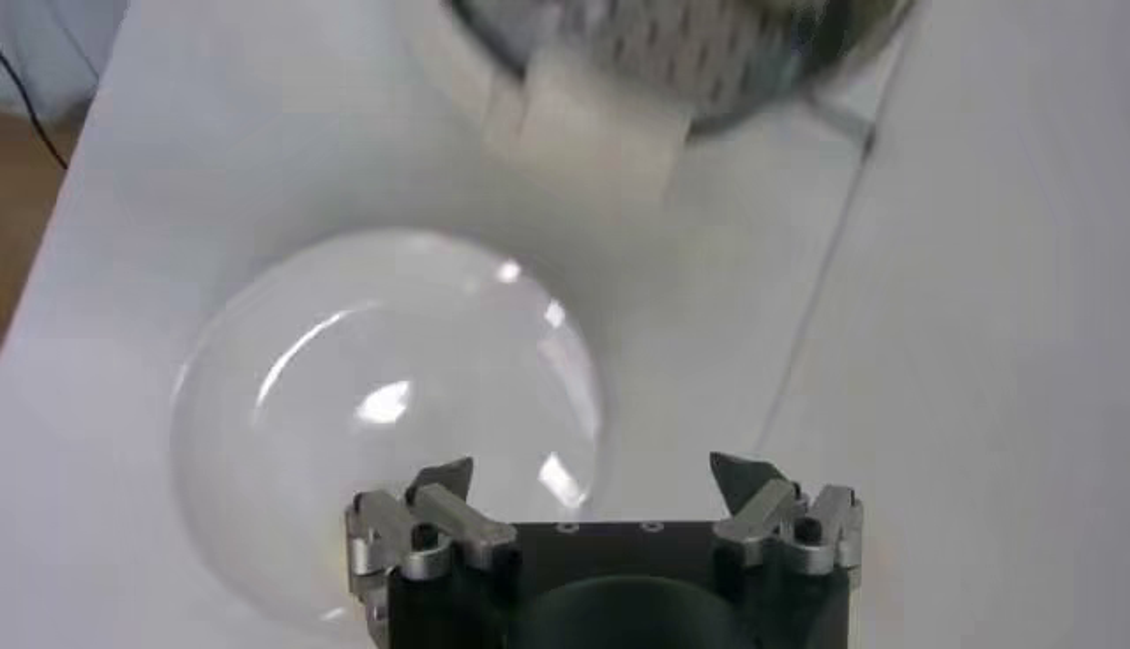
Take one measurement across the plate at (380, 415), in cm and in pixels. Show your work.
True size ≈ 30.6 cm
Opposite edges: (184, 518), (567, 317)
Size in pixels = √((567 - 184)² + (518 - 317)²) = 433 px
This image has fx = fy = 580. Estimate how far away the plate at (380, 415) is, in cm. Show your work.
Depth = focal length · true size / size in pixels = 580 · 30.6 / 433 = 41.0 cm
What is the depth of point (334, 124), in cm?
41.5
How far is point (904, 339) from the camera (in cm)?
62.0
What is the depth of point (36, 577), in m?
0.387
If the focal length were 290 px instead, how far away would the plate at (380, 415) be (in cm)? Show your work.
Depth = focal length · true size / size in pixels = 290 · 30.6 / 433 = 20.5 cm
